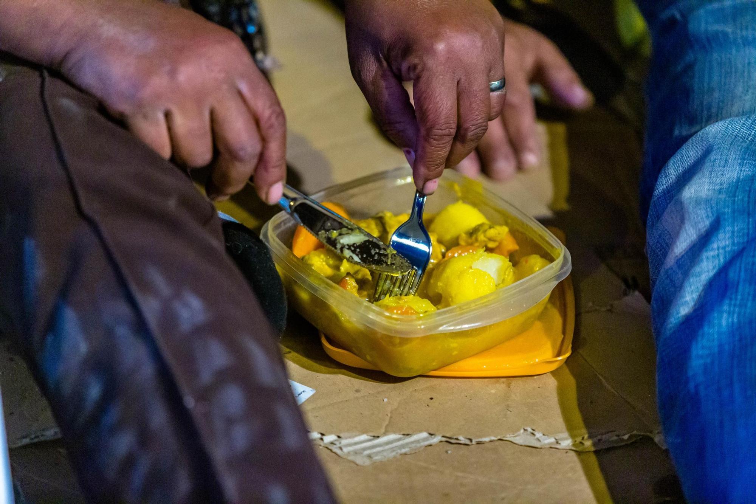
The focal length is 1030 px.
**How far from the camera would you say the yellow plastic lid is?
A) 60.0 centimeters B) 40.1 centimeters C) 89.6 centimeters**
A) 60.0 centimeters

**Under 140 centimeters from the camera, the orange carrot piece near (307, 238)?
A) Yes B) No**
A) Yes

**Give me the range from the camera to the metal knife.
A) 57.7 centimeters B) 87.9 centimeters**
A) 57.7 centimeters

**Distance of the metal fork from the lens?
A) 17.7 centimeters B) 40.8 centimeters C) 61.9 centimeters D) 26.9 centimeters**
C) 61.9 centimeters

**Distance of the clear plastic container from the lens?
A) 55.2 centimeters B) 83.0 centimeters C) 124.9 centimeters**
A) 55.2 centimeters

**Estimate the true distance between the yellow plastic lid near (511, 351) and the metal fork near (409, 250).
A) 22.5 centimeters B) 5.3 centimeters C) 8.5 centimeters D) 13.8 centimeters**
C) 8.5 centimeters

**Note to self: check how much farther the point at (582, 280) is from the camera than the point at (84, 380).
A) 25.3 centimeters B) 38.1 centimeters C) 57.3 centimeters**
A) 25.3 centimeters

**Depth comparison between the point at (640, 304) and the point at (53, 174): which is farther?
A) the point at (53, 174) B) the point at (640, 304)**
B) the point at (640, 304)

